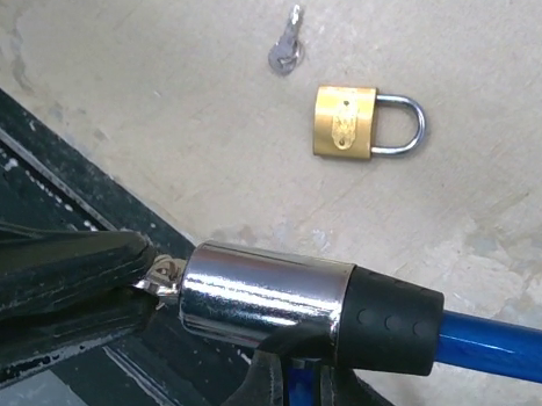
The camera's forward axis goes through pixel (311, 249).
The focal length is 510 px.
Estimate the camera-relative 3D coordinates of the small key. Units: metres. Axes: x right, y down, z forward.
(-0.013, -0.106, 0.269)
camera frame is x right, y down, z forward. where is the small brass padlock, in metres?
(0.017, -0.074, 0.257)
